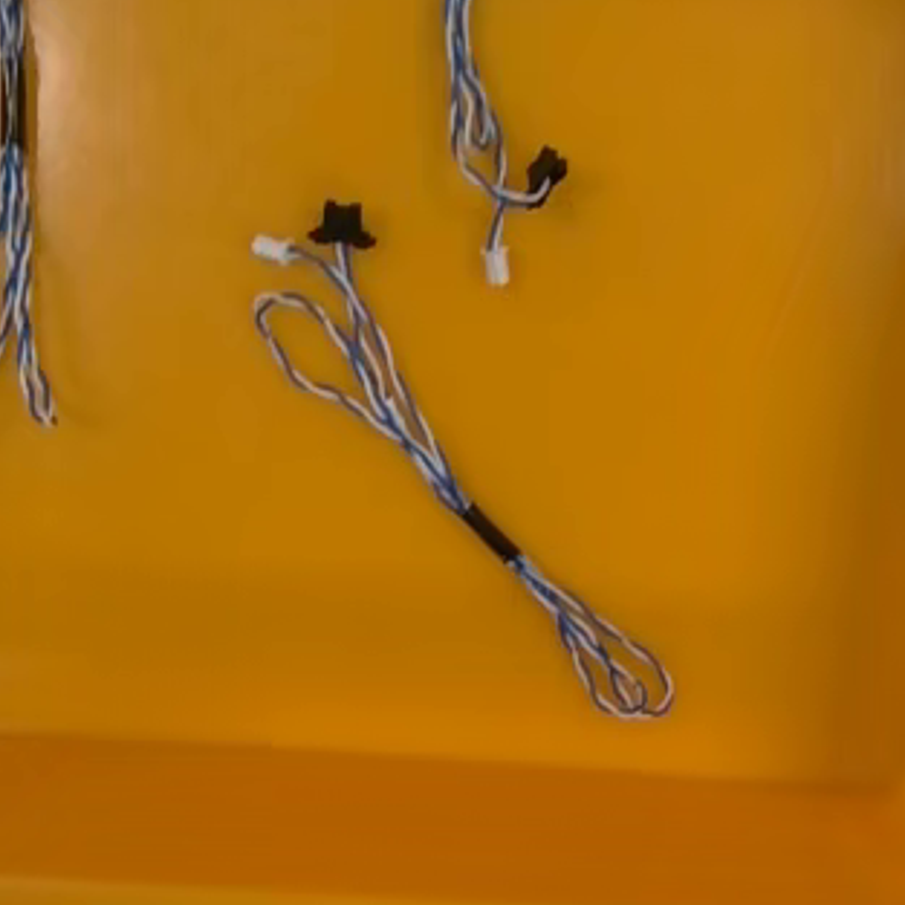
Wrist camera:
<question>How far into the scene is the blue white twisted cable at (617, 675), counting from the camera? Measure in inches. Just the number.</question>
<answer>11.9</answer>
